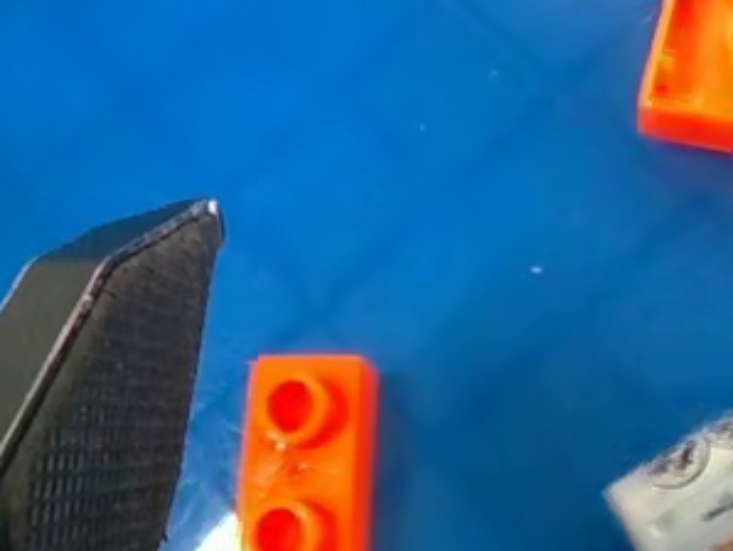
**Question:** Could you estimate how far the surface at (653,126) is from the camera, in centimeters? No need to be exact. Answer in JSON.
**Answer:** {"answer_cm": 14}

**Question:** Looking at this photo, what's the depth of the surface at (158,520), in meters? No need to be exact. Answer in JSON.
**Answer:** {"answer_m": 0.09}

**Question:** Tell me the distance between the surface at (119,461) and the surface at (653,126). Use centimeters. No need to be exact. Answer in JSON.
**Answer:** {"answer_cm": 9}

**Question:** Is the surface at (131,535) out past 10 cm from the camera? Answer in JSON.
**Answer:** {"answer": false}

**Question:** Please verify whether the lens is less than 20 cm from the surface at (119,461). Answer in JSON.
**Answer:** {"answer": true}

